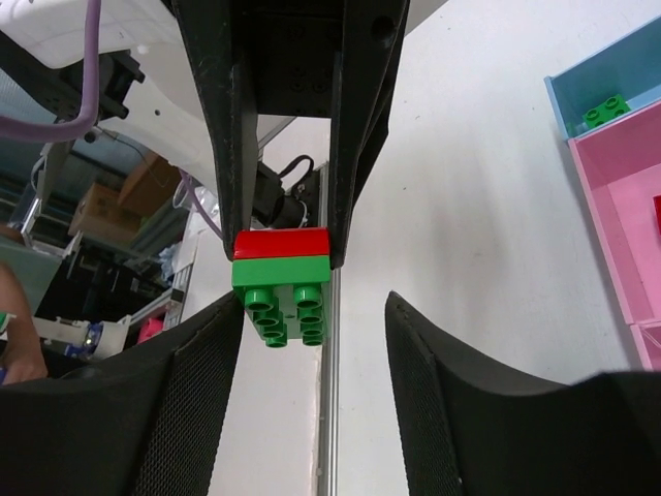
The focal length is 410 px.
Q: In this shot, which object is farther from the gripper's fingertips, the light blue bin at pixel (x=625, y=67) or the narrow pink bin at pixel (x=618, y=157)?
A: The light blue bin.
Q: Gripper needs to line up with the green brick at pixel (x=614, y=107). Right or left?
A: Right.
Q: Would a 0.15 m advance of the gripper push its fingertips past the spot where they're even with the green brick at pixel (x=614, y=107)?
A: Nope.
